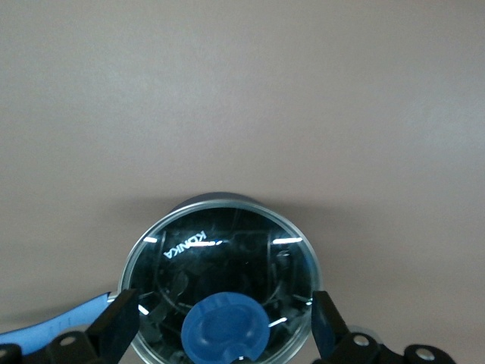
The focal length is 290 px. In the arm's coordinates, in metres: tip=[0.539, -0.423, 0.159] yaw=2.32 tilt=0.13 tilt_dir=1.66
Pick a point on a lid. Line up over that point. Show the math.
Lid: at (221, 243)
Where the gripper would land: (222, 243)
Offset right in the picture ≈ 0.000 m
Offset up in the picture ≈ 0.000 m
Picture right, in the arm's axes = (cos(yaw), sin(yaw)) = (cos(2.32), sin(2.32)) = (-0.681, 0.732)
Picture up, in the arm's axes = (-sin(yaw), cos(yaw)) = (-0.732, -0.681)
Move = offset right × picture right + offset up × picture up = 0.000 × (-0.681, 0.732) + 0.000 × (-0.732, -0.681) = (0.000, 0.000) m
Goal = tip + move = (0.539, -0.423) + (0.000, 0.000) = (0.539, -0.423) m
Distance to move = √(0.000² + 0.000²) = 0.000 m
Lined up before moving (within 0.02 m)? 0.000 < 0.02, so yes
